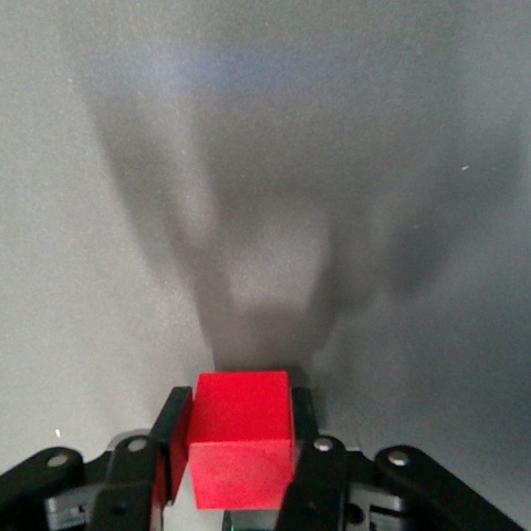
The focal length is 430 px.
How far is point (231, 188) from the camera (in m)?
0.147
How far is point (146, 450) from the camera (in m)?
0.117
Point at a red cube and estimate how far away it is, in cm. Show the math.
Pixel: (240, 430)
Edge pixels: (240, 373), (240, 509)
Span in pixels = 509 - 373 = 136 px
Real span: about 4.6 cm
Distance from the camera = focal length * real span / span in pixels = 430 * 4.6 / 136 = 14.5 cm
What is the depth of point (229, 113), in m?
0.137
